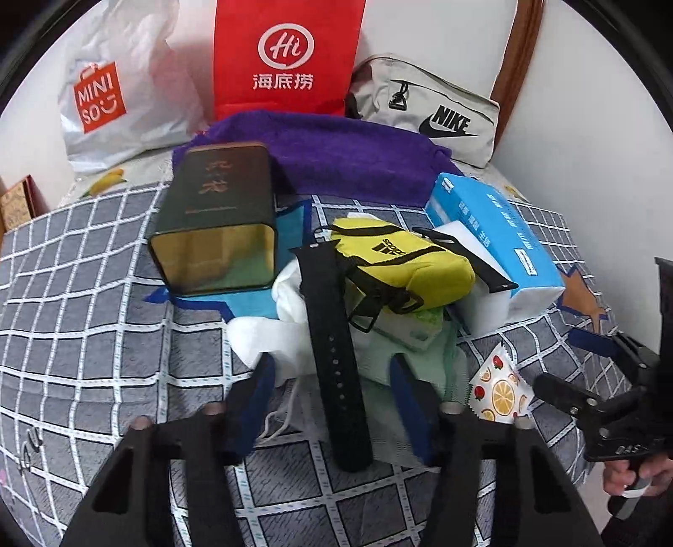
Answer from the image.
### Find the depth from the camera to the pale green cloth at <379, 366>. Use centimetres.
14.1 centimetres

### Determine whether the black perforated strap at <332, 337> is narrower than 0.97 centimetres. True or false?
false

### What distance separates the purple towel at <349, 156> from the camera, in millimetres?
327 millimetres

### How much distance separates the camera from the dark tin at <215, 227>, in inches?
5.0 inches

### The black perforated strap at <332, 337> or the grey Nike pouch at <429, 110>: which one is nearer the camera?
the black perforated strap

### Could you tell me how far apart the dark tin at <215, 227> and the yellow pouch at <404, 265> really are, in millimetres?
101 millimetres

